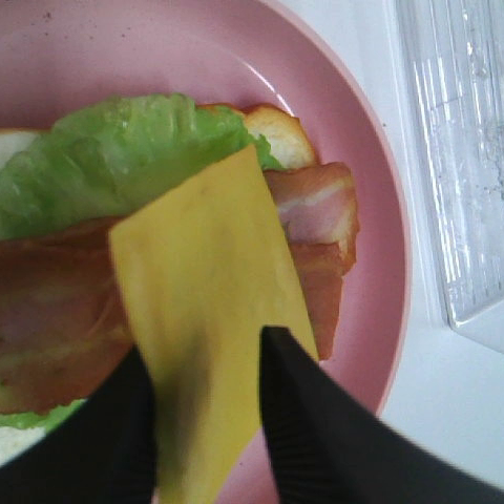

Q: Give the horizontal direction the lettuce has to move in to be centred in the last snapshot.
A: right
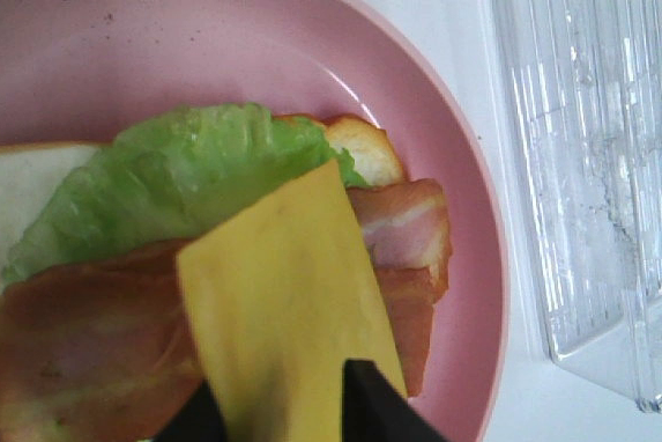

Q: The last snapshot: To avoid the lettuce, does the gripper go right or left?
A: right
